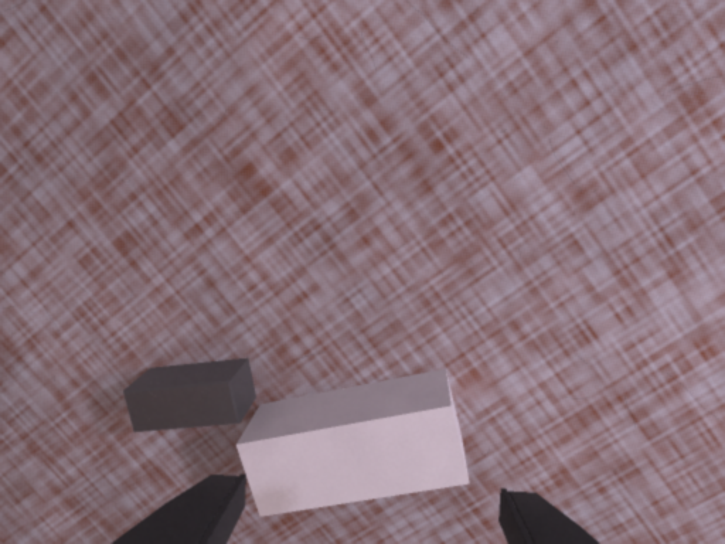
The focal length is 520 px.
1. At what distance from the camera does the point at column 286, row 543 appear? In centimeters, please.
26.8 cm
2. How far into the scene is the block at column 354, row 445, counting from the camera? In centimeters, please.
21.1 cm
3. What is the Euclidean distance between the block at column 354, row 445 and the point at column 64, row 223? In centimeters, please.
16.5 cm
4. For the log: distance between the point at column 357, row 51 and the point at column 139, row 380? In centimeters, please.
17.2 cm
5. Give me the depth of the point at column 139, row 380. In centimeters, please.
23.6 cm
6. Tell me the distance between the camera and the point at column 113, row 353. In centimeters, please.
25.2 cm
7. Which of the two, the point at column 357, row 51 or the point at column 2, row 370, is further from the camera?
The point at column 2, row 370
